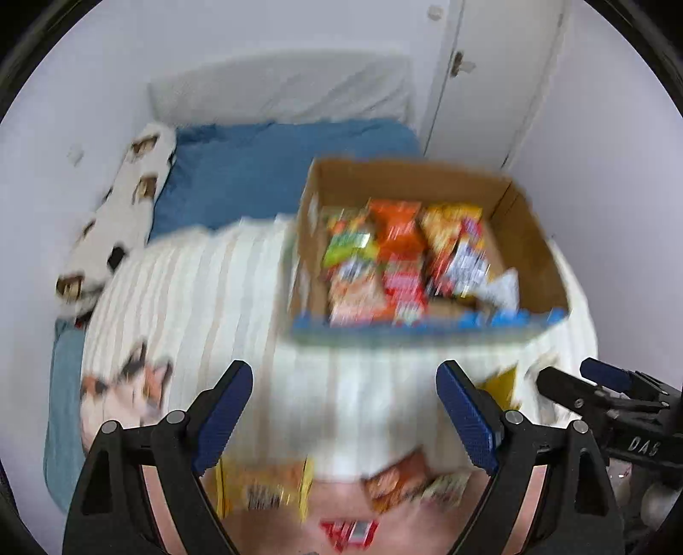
Tell me whether the white ribbed blanket at pixel (222, 299) is closer to the camera than the bed at pixel (265, 183). (yes/no)
Yes
The bed at pixel (265, 183) from the white ribbed blanket at pixel (222, 299), distance? Round it.
77 centimetres or so.
How far back from the lens is point (383, 126)? Round it.
Looks like 123 centimetres.
Out of point (176, 375) and the long white pillow at pixel (127, 200), which is closer in?
Should be point (176, 375).
Need the closer of point (316, 443) and point (148, 191) to the camera.
Should be point (316, 443).
Point (412, 80) — depth? Round it.
I'd estimate 107 centimetres.
Give me the range from the camera to point (427, 89). Round it.
Roughly 118 centimetres.
